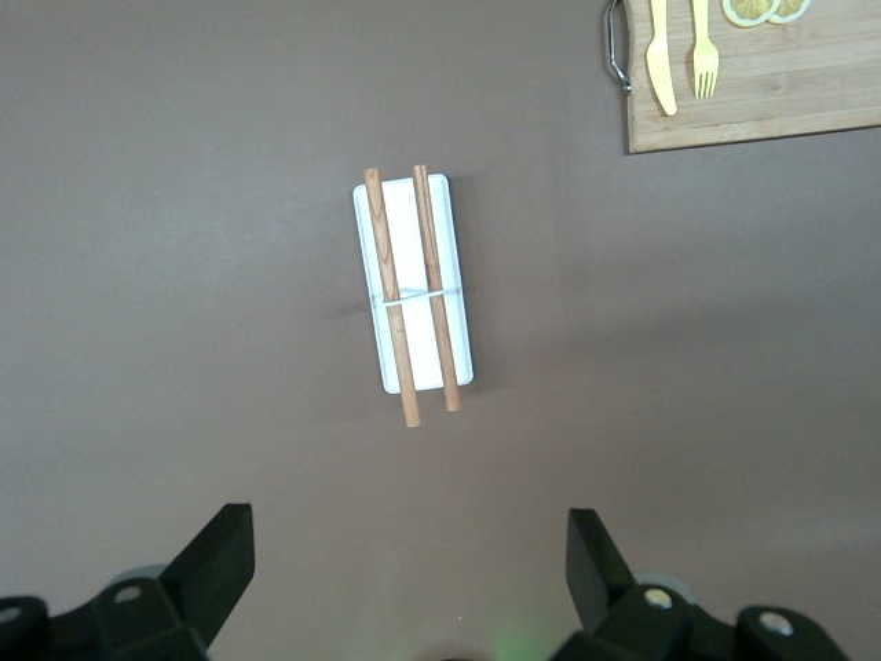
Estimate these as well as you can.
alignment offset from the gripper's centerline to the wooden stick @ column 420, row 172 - 0.01 meters to the left, 0.18 meters up
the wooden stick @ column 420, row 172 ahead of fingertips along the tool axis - 0.34 meters
